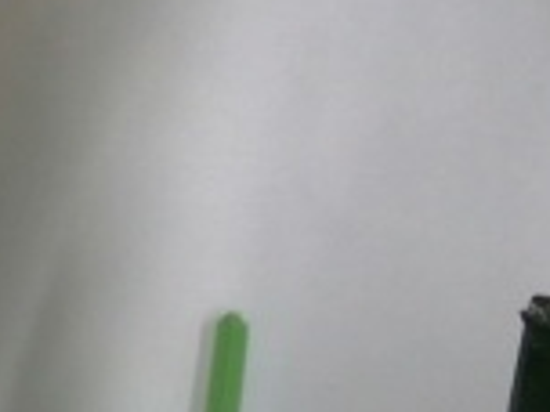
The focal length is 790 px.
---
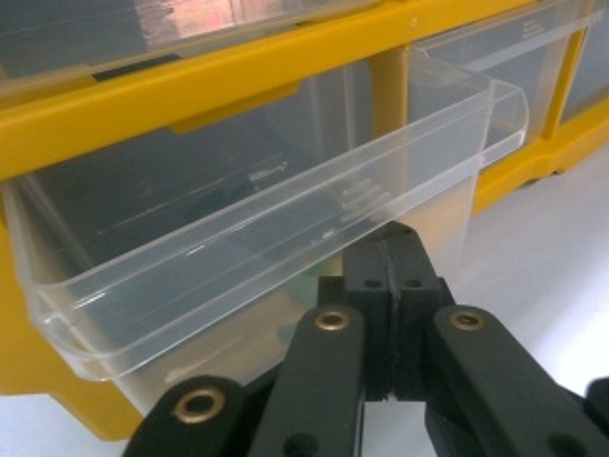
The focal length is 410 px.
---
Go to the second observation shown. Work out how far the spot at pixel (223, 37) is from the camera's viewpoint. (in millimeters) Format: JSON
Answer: {"answer_mm": 105}
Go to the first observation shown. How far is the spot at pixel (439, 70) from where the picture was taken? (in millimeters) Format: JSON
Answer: {"answer_mm": 214}
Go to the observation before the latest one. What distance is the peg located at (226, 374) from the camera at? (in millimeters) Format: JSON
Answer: {"answer_mm": 166}
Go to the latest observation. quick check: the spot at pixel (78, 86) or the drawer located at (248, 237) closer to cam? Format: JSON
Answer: {"answer": "drawer located at (248, 237)"}
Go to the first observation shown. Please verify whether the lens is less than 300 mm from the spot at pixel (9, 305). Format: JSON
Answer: {"answer": true}
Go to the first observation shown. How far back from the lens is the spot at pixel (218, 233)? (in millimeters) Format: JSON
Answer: {"answer_mm": 182}
